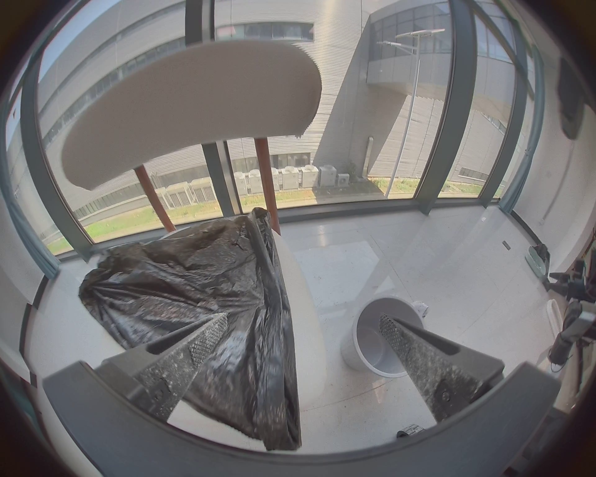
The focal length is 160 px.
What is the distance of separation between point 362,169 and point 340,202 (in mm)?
259

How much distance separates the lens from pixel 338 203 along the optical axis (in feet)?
3.38

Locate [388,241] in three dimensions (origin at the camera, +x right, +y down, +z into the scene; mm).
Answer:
(544, 16, 883)

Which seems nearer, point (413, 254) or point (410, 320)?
point (410, 320)

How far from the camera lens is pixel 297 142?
2.541 ft

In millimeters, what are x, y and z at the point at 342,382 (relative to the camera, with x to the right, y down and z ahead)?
(158, 504, 436)

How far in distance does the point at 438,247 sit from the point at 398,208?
41.2cm

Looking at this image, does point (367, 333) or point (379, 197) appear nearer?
point (367, 333)

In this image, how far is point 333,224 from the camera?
38.50 inches

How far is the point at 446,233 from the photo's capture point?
3.052 ft

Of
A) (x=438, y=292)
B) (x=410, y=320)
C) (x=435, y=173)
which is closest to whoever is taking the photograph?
(x=410, y=320)

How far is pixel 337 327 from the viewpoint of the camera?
1.900 feet

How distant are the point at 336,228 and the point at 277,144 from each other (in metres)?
0.58

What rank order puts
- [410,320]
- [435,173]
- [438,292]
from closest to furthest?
[410,320] < [438,292] < [435,173]

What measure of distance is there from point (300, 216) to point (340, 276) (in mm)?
432

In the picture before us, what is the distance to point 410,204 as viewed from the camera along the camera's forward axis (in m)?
1.10

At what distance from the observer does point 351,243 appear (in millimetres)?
873

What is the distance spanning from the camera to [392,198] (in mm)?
1123

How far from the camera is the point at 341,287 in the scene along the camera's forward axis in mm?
698

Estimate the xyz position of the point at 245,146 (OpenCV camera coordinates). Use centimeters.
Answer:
(-27.0, -47.7, 73.8)

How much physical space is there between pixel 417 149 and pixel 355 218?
69.1 cm

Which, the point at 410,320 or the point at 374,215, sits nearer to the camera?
the point at 410,320

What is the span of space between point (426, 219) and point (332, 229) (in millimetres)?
791
